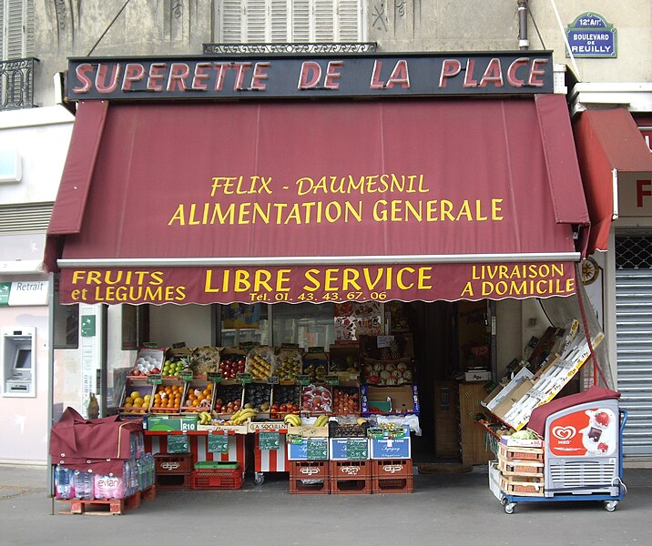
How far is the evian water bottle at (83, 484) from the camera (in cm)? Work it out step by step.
Edges: (83, 471), (83, 498)
Actual size ≈ 29.0 cm
Size in pixels = 498 - 471 = 27 px
Focal length ≈ 780 px
Distance from the camera = focal length · actual size / size in pixels = 780 · 29.0 / 27 = 837.8 cm
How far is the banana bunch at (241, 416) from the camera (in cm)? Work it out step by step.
Edges: (230, 423), (255, 410)
Actual size ≈ 34.5 cm
Size in pixels = √((255 - 230)² + (423 - 410)²) = 28 px
Distance from the camera = focal length · actual size / size in pixels = 780 · 34.5 / 28 = 961.1 cm
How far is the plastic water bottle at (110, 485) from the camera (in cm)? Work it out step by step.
Edges: (93, 489), (123, 489)
Actual size ≈ 32.2 cm
Size in pixels = 123 - 93 = 30 px
Distance from the camera = focal length · actual size / size in pixels = 780 · 32.2 / 30 = 837.2 cm
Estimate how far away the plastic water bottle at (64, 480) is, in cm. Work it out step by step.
Edges: (63, 466), (63, 499)
Actual size ≈ 35.1 cm
Size in pixels = 499 - 466 = 33 px
Distance from the camera = focal length · actual size / size in pixels = 780 · 35.1 / 33 = 829.6 cm
